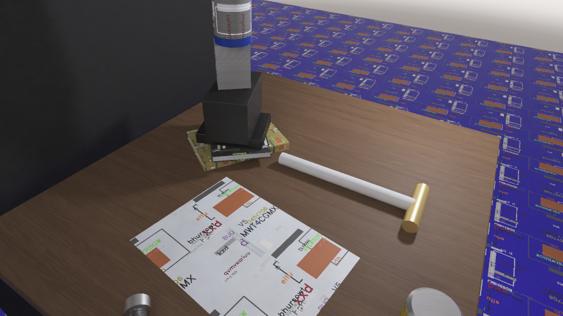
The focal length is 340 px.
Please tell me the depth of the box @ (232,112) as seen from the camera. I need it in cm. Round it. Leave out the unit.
63

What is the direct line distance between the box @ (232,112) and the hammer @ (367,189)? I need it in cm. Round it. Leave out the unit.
29

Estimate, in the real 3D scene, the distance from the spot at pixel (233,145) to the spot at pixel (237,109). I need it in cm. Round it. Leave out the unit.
10

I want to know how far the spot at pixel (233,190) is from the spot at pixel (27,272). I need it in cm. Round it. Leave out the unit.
33

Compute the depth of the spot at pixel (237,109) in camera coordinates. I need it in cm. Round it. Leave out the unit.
62

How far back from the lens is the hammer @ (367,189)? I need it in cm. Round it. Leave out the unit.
63

